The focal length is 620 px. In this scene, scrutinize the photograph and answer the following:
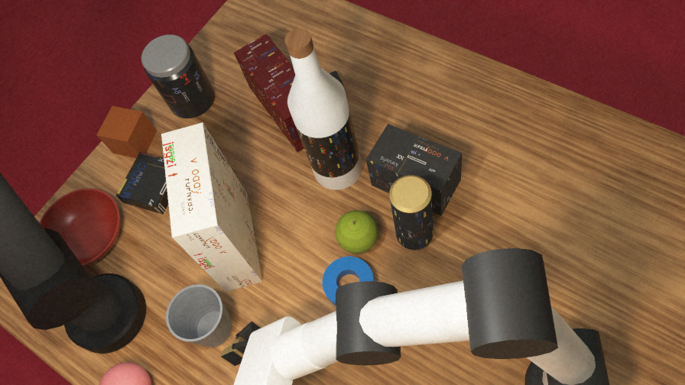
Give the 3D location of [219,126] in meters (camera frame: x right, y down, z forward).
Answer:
(-0.204, -0.110, 1.037)

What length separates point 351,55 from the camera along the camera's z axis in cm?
106.5

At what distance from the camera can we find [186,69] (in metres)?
0.959

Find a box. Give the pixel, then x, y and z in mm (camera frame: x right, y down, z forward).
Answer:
(209, 208), at (-155, 18, 731)

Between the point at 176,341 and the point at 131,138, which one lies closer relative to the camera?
the point at 176,341

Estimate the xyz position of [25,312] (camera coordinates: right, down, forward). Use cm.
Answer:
(-36.4, 13.7, 71.7)

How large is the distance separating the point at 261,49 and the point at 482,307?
64.8 centimetres

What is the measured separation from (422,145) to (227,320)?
358 millimetres

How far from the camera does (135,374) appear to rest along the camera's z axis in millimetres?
808

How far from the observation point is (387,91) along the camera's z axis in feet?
3.347

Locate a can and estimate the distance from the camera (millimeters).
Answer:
(412, 211), 773 millimeters

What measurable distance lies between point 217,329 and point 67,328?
0.234 meters

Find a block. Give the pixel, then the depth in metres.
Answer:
[127, 132], 0.986 metres

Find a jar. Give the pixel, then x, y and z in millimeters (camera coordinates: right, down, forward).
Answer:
(178, 76), at (-251, -179, 956)

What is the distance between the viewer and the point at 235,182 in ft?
2.942

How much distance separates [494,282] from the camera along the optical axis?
0.453 meters

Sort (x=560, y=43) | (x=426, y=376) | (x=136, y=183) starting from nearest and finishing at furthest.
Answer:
(x=426, y=376) < (x=136, y=183) < (x=560, y=43)

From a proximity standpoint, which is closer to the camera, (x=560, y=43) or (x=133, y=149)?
(x=133, y=149)

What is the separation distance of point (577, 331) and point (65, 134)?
177.9cm

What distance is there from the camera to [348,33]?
1.088 meters

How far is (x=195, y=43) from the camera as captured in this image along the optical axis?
44.42 inches
